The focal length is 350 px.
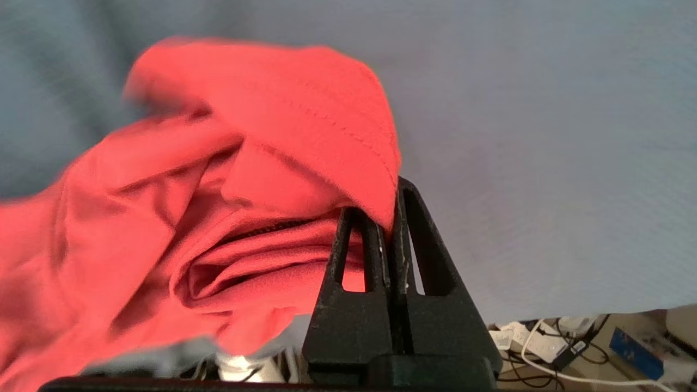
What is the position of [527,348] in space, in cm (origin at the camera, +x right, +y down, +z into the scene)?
(53.7, 46.4, 104.2)

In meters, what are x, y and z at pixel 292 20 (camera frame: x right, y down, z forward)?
(-0.036, -0.107, 0.214)

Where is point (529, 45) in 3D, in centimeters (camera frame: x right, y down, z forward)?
(11.8, -9.9, 22.8)

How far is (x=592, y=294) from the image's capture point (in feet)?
0.985

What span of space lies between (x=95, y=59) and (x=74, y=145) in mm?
59

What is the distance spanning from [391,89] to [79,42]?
194 mm

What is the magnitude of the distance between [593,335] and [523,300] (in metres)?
1.034

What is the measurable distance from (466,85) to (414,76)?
3.7 centimetres

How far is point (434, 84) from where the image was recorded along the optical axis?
0.230 meters

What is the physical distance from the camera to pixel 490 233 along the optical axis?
0.269m

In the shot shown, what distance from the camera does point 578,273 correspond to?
0.959ft

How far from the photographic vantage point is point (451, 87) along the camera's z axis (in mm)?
231

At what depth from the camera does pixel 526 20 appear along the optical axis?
0.224 metres

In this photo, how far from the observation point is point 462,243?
10.51 inches

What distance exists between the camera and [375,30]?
0.218 meters

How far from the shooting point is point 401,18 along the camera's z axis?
0.218 meters

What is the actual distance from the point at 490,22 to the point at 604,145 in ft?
0.416

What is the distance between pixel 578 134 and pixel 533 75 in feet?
0.188
